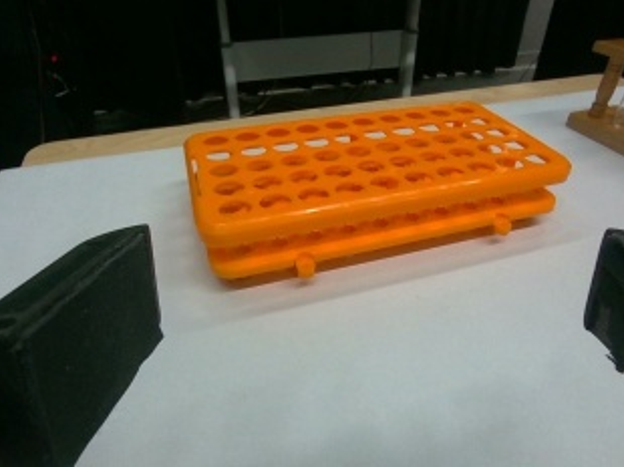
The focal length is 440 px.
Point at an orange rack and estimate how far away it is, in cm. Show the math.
Pixel: (319, 190)
Opposite edges: (194, 212), (567, 165)
Apparent span = √((567 - 194)² + (212 - 165)²) = 376 px
True span ≈ 23.9 cm
Depth = focal length × true span / apparent span = 440 × 23.9 / 376 = 28.0 cm
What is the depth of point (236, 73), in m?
1.686
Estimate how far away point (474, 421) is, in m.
0.193
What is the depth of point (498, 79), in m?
2.484
